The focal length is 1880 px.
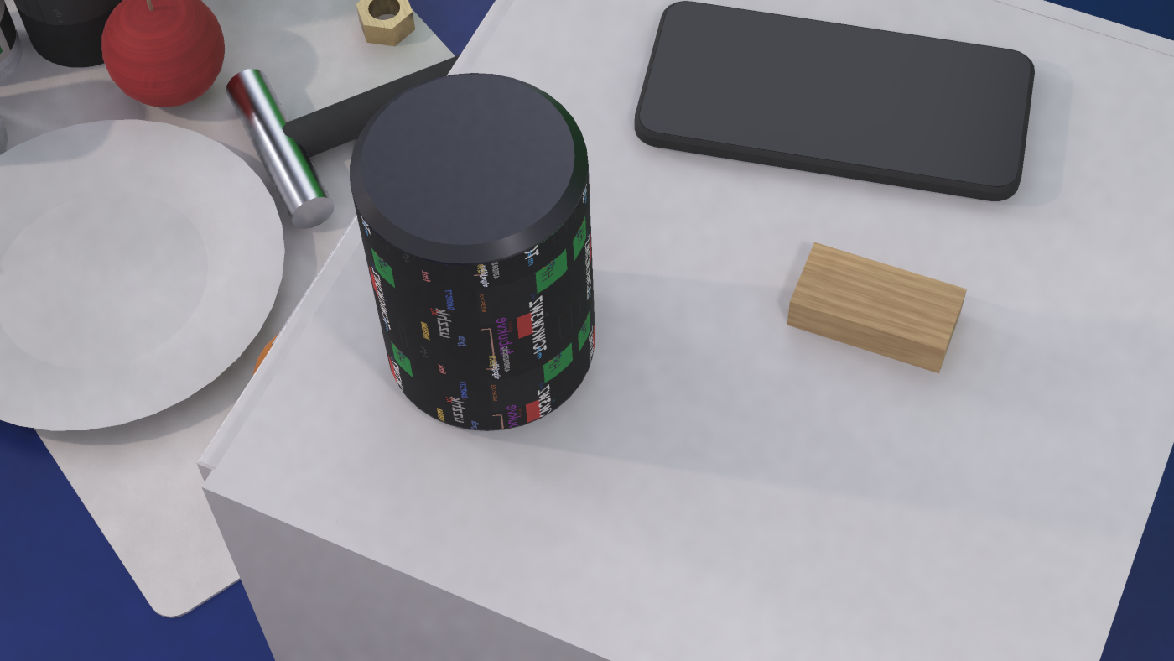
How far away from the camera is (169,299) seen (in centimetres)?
109.0

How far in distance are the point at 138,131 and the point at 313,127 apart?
0.109 m

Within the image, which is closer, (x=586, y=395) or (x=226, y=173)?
(x=586, y=395)

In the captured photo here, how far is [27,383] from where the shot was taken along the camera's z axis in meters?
1.054

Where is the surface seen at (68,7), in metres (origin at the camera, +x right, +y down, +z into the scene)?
(-0.316, -0.196, 1.145)

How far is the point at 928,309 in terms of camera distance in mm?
658

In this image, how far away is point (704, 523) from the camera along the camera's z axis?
632 millimetres

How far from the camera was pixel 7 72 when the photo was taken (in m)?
1.187

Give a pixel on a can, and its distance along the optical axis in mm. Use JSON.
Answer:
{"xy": [479, 247], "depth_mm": 562}

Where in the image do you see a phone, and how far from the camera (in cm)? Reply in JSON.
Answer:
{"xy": [838, 100], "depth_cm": 71.8}

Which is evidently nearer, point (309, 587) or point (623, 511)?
point (623, 511)

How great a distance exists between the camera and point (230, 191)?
1121 millimetres

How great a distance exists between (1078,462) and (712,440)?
125mm

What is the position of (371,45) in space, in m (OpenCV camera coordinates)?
(-0.137, -0.181, 1.195)

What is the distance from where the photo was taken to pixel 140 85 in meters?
1.130

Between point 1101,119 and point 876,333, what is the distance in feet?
0.464

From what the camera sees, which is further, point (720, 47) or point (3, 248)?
point (3, 248)

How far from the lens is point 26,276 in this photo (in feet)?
3.614

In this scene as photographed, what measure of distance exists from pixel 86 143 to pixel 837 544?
67.0 cm
